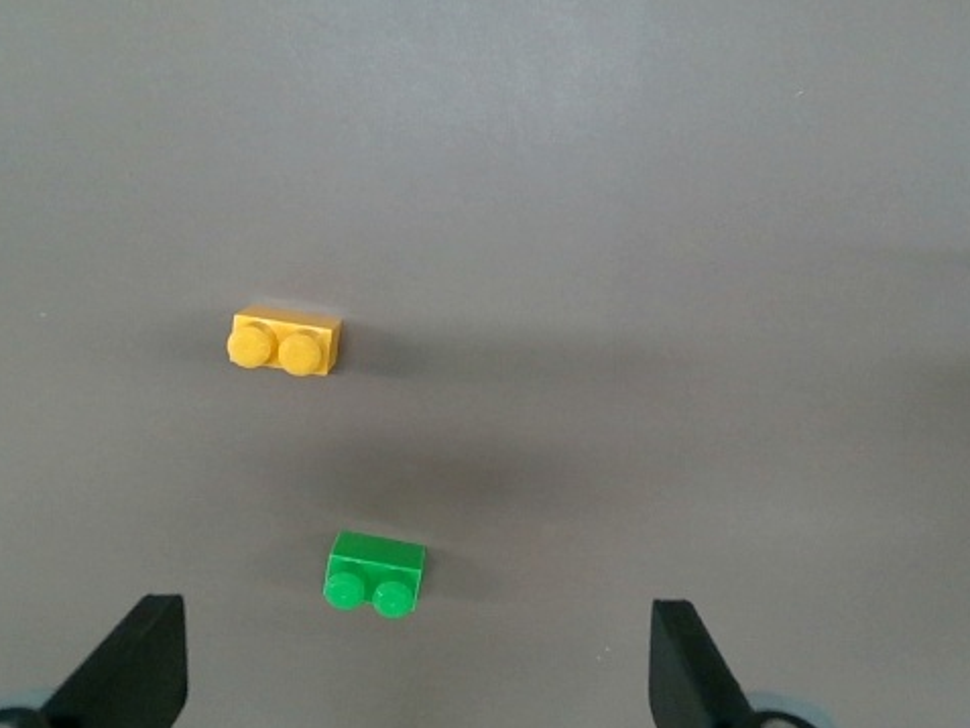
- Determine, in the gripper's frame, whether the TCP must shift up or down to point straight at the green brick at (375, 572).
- Down.
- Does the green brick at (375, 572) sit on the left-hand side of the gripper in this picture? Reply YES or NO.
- YES.
